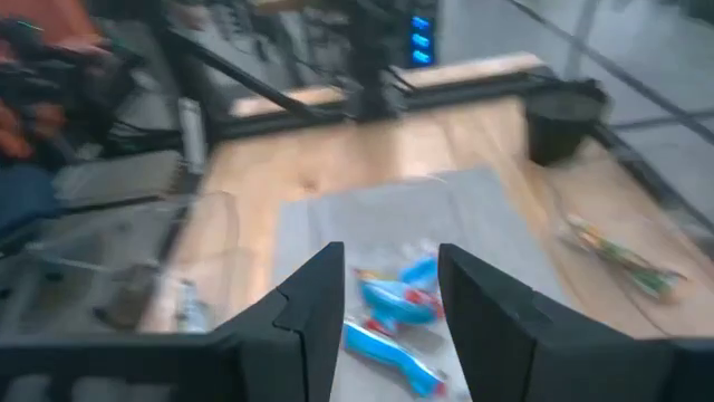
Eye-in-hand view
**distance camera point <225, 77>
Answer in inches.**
I'd say 29.6 inches.

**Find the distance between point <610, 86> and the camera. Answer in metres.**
Looks like 2.260 metres.

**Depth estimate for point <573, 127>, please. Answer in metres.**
It's 0.512 metres away.

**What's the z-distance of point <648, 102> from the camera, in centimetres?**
208.0 centimetres, roughly.

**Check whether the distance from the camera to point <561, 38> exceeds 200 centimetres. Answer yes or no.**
yes

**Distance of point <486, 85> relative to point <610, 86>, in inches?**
Estimated: 81.5 inches.

